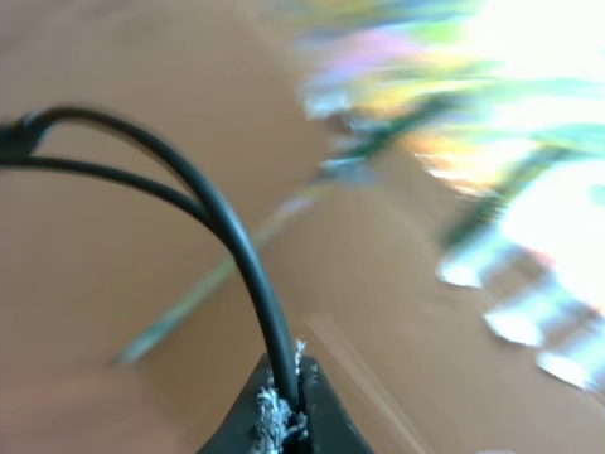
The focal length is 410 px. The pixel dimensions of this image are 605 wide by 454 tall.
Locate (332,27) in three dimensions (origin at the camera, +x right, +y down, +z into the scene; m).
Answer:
(0.075, -0.508, 1.040)

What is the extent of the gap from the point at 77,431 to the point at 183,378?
269mm

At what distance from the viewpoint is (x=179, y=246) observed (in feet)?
2.598

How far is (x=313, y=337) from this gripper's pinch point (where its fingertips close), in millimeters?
843

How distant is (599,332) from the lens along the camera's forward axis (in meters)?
0.760

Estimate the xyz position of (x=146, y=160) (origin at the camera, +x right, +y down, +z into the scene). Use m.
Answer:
(-0.210, -0.089, 0.548)

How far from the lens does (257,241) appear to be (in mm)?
993

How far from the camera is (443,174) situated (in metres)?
0.898

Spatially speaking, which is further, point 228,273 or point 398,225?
point 228,273

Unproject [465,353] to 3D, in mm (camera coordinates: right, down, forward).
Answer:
(325, 252, 817)

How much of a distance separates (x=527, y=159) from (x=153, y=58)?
0.753 m

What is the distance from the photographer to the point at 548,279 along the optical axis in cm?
80.0

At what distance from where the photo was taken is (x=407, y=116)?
37.19 inches

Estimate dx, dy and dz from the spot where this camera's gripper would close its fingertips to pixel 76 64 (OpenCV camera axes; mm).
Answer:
(-224, -196, 309)

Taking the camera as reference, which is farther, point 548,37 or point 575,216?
point 548,37

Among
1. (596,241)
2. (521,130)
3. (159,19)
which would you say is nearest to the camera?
(159,19)

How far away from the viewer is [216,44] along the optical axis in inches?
19.37

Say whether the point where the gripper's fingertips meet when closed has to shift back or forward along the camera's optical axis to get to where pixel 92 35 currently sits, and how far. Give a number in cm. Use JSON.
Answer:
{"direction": "forward", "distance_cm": 29.8}

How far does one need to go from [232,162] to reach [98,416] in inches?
23.23

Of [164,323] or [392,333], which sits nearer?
[392,333]

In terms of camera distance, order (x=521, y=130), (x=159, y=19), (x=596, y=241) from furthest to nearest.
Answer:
(x=521, y=130)
(x=596, y=241)
(x=159, y=19)

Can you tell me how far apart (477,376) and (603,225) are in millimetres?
380

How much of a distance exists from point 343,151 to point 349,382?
1.689ft

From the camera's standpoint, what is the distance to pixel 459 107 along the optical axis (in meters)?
0.916

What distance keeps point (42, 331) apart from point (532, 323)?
905 mm

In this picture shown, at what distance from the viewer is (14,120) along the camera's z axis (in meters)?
0.404

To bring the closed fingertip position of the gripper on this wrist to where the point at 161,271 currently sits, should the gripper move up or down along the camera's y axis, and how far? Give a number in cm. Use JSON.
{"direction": "down", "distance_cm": 5.6}
